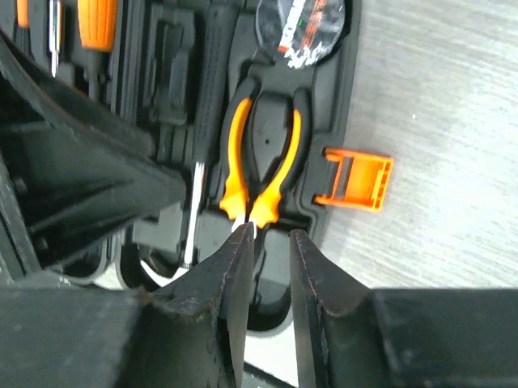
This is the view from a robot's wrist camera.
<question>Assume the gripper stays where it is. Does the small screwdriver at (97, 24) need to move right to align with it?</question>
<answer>Yes.</answer>
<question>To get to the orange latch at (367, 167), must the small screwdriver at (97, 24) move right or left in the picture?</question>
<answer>Right.</answer>
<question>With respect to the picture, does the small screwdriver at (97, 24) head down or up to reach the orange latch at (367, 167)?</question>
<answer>Down.</answer>
